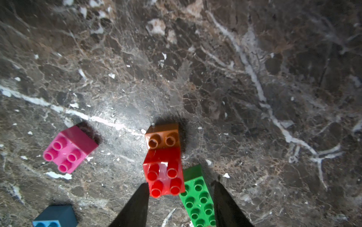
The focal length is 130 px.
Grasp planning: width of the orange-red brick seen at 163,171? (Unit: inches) 1.2 in or so.
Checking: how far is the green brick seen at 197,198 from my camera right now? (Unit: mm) Estimated at 137 mm.
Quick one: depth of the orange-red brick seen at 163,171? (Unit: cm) I'd estimate 10.6 cm.
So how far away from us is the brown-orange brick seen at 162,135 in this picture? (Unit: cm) Depth: 11.8 cm.
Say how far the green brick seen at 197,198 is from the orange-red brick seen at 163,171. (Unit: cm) Straight line: 6.0 cm.
